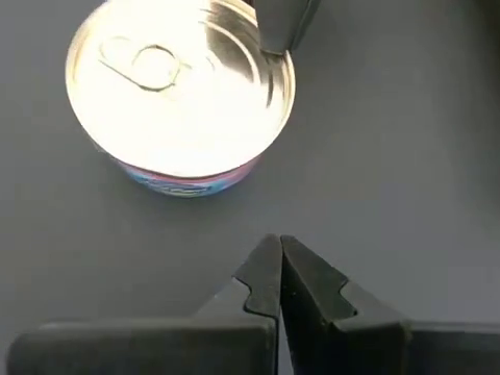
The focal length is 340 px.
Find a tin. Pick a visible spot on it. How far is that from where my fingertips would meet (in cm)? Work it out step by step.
Where the fingertips would meet: at (283, 247), depth ≈ 10.9 cm
Tin: at (181, 95), depth ≈ 12.1 cm
Ahead = object depth - fingertip depth = 12.1 - 10.9 = 1.2 cm
Right of the fingertips ≈ -3.5 cm
Down from the fingertips ≈ -5.2 cm
Total distance = √(ahead² + right² + down²) = √(1.2² + (-3.5)² + (-5.2)²) = 6.4 cm
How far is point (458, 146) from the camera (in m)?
0.199
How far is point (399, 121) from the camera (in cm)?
19.7
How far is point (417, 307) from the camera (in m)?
0.169
